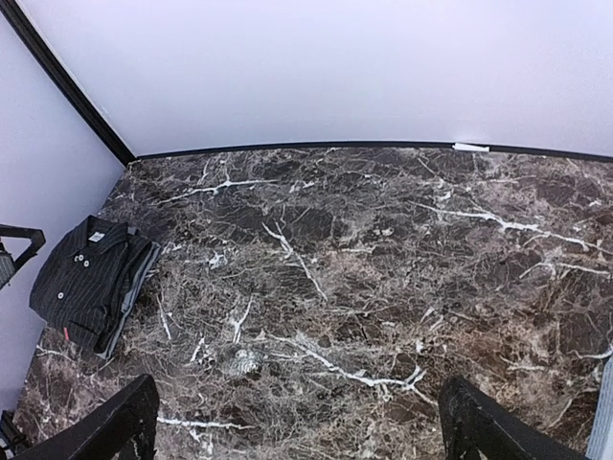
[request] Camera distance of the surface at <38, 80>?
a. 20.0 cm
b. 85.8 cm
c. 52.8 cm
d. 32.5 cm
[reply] c
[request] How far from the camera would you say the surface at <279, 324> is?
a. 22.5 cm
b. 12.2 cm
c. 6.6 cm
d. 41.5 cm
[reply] d
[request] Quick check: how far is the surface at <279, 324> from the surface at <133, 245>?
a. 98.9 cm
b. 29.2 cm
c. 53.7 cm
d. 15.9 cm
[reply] b
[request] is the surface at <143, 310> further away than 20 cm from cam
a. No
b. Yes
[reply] b
